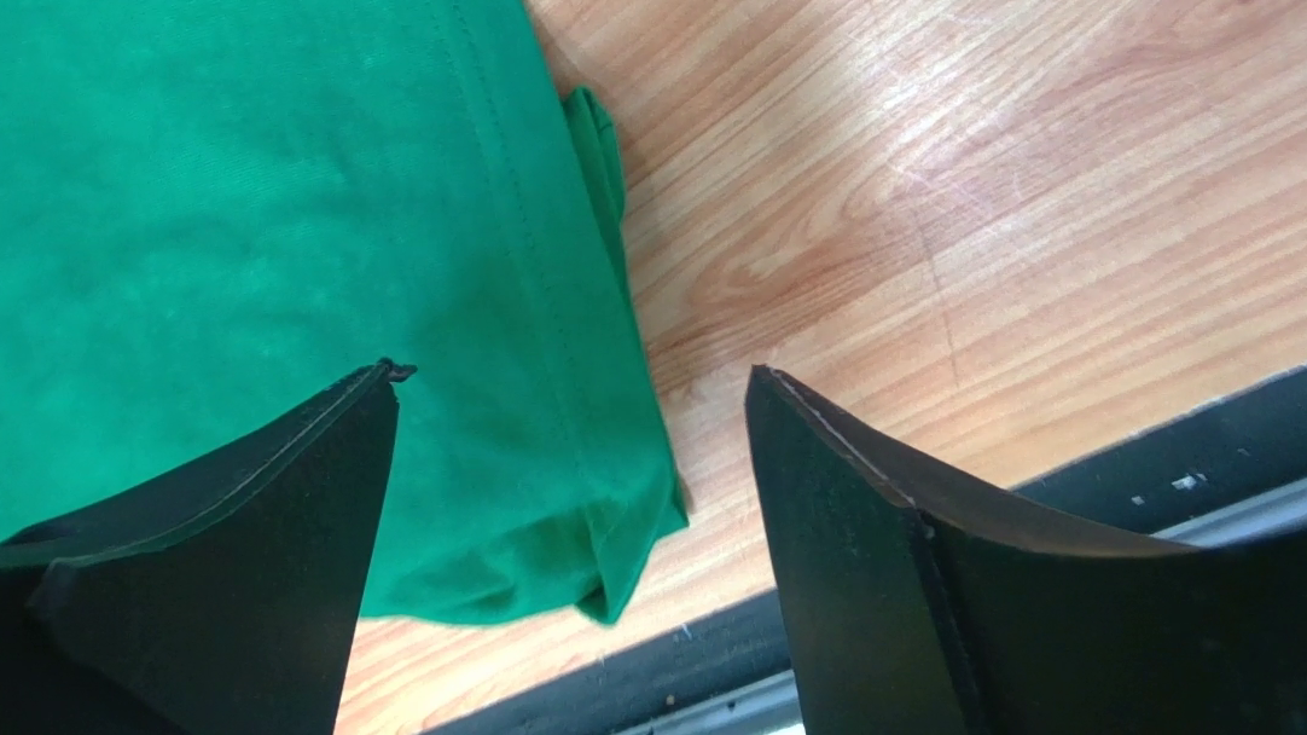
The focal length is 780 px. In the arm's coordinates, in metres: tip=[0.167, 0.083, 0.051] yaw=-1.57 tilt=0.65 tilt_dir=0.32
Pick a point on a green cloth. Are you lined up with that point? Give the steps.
Green cloth: at (209, 173)
Where the gripper would land if lowered straight down: (604, 338)
Offset right in the picture ≈ -0.101 m
Offset up in the picture ≈ 0.036 m
Picture right, in the arm's axes = (cos(yaw), sin(yaw)) = (cos(-1.57), sin(-1.57)) = (0.001, -1.000)
Picture up, in the arm's axes = (-sin(yaw), cos(yaw)) = (1.000, 0.001)
Move = offset right × picture right + offset up × picture up = -0.101 × (0.001, -1.000) + 0.036 × (1.000, 0.001) = (0.036, 0.101) m
New position = tip + move = (0.167, 0.083) + (0.036, 0.101) = (0.203, 0.184) m
Distance to move = √(0.036² + 0.101²) = 0.107 m
Lined up (within 0.02 m)? 0.107 ≥ 0.02, so no
